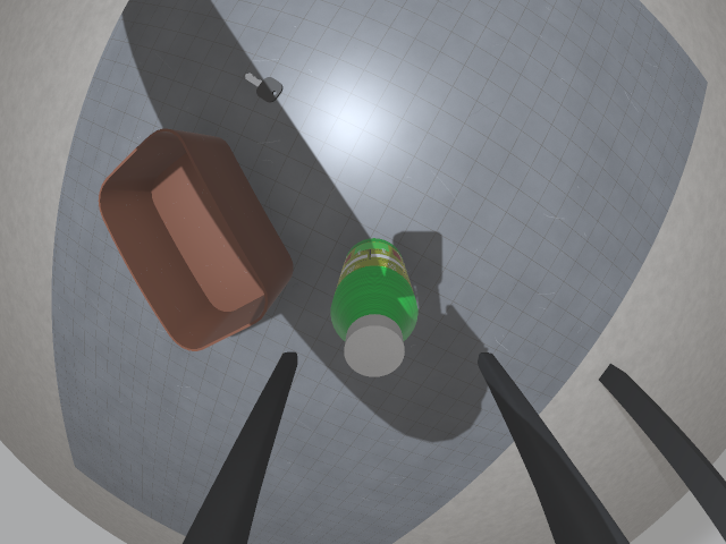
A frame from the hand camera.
Q1. What does the arm have to do, in the gripper's frame, to bring its fingertips to the key, in centimeters? Use a full sentence.
A1. The TCP reaches the key after a tool-frame translation of 9.7 cm left, 14.5 cm up and 18.5 cm forward.

Q2. Is the bin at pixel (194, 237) right of the gripper or left of it? Use a full sentence.
A2. To reach the bin, the hand has to go left.

Q3. Before grasping the spot at pixel (271, 461), should you move the gripper right? (Y/N)
A3. N.

Q4. Tell me the sideways distance I'd have to cover to line up with the bottle. Use centimeters. Use a full sentence.
A4. The lateral offset of the bottle from the gripper fingertips is 0.5 cm left.

